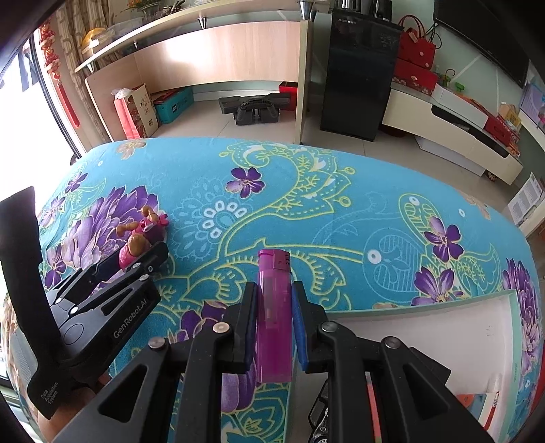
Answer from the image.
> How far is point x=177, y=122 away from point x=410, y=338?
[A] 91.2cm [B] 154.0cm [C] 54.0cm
B
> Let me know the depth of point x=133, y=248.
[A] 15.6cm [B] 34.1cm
A
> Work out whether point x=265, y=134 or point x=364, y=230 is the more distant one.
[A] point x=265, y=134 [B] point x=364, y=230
A
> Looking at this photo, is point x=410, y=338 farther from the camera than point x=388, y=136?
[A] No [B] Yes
A
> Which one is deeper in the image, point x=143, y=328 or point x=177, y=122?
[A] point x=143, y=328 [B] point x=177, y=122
B
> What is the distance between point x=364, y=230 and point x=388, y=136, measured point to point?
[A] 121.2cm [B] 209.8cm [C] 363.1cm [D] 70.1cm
A
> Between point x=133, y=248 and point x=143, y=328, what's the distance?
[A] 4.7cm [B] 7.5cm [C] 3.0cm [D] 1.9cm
B
